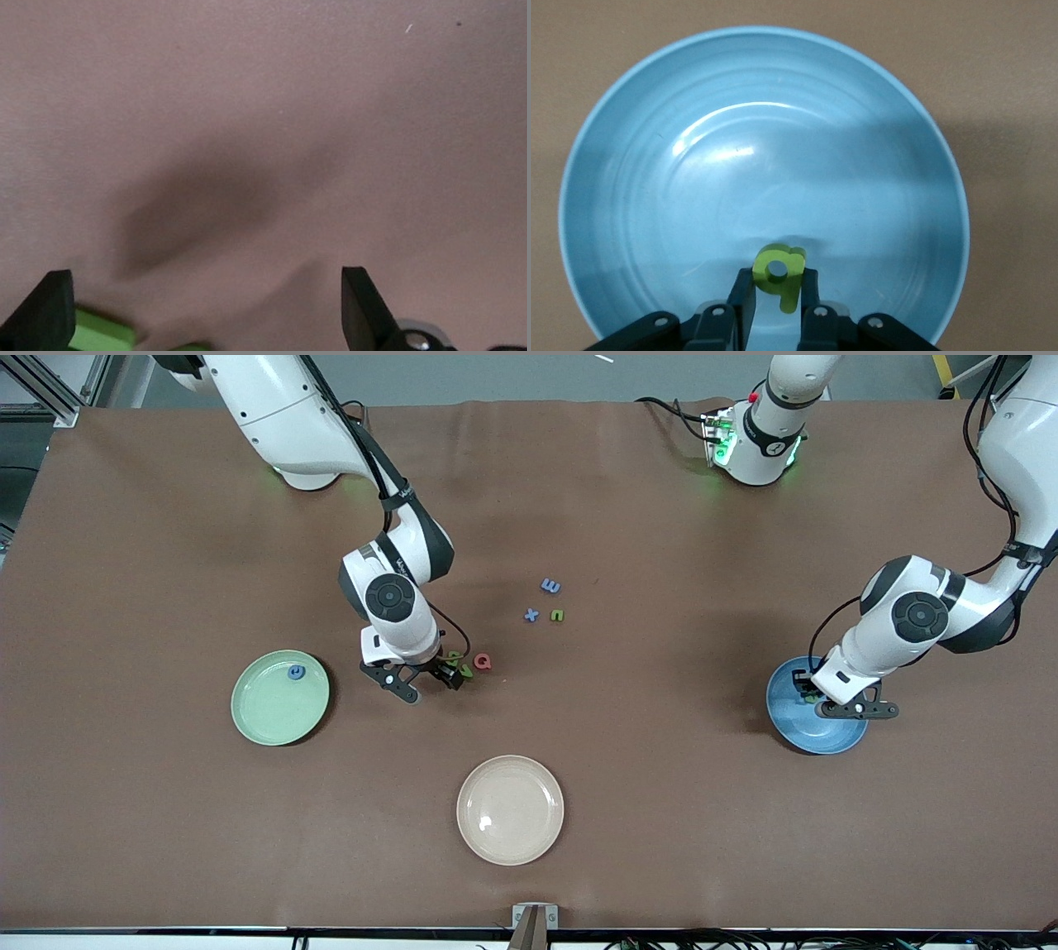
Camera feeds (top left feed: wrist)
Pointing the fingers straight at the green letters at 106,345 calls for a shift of 3.7 centimeters to the left and 2.5 centimeters down.
